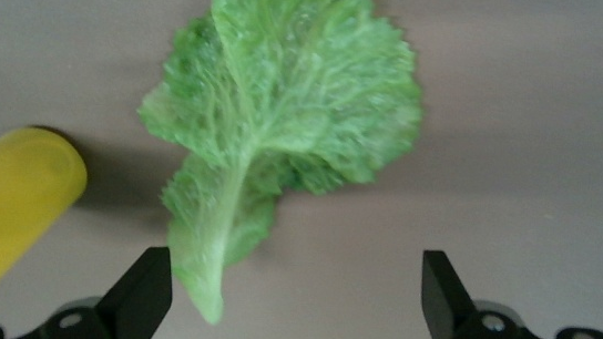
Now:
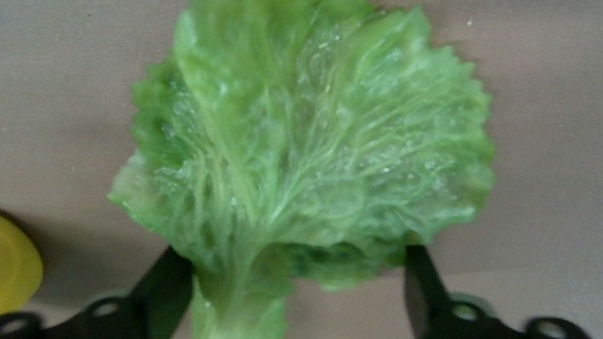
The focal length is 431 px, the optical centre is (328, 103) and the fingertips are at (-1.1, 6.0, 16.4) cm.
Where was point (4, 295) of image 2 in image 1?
[65, 187]
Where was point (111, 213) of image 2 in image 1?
[140, 132]
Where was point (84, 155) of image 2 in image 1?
[126, 87]
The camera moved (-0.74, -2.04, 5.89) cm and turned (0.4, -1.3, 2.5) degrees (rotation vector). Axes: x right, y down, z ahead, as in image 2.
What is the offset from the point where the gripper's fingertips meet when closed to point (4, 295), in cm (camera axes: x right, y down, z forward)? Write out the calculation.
In image 1: (65, 187)
Lens distortion: small
With the camera's turn undone = (65, 187) rotated by (-0.4, 1.3, -2.5) degrees = (82, 200)
Disparity in y = 200 - 295 = -95 px
Pixels from centre = 200 - 103 = 97 px
Depth = (focal length * move down - pixels from centre * move ahead) / disparity = (431 * (-2.04) - 97 * 5.89) / (-95) = (-879.24 - 571.33) / (-95) = -1450.57 / (-95) = 15.3 cm
Right of the camera = (x - centre x) * depth / focal length = (4 - 328) * 15.3 / 431 = -11.5 cm
Down from the camera = (y - centre y) * depth / focal length = (295 - 103) * 15.3 / 431 = 6.8 cm
Offset = (right, down, depth) - fingertips = (-11.5, 6.8, 15.3) - (-1.1, 6.0, 16.4) = (-10.4, 0.8, -1.1) cm
Between the fingers? no
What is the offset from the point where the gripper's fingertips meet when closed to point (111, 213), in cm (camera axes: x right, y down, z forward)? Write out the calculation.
In image 1: (140, 132)
Lens distortion: small
With the camera's turn undone = (140, 132) rotated by (-0.4, 1.3, -2.5) degrees = (153, 143)
Disparity in y = 143 - 213 = -70 px
Pixels from centre = 143 - 103 = 40 px
Depth = (focal length * move down - pixels from centre * move ahead) / disparity = (431 * (-2.04) - 40 * 5.89) / (-70) = (-879.24 - 235.6) / (-70) = -1114.84 / (-70) = 15.9 cm
Right of the camera = (x - centre x) * depth / focal length = (111 - 328) * 15.9 / 431 = -8.0 cm
Down from the camera = (y - centre y) * depth / focal length = (213 - 103) * 15.9 / 431 = 4.1 cm
Offset = (right, down, depth) - fingertips = (-8.0, 4.1, 15.9) - (-1.1, 6.0, 16.4) = (-6.9, -1.9, -0.5) cm
Between the fingers? no
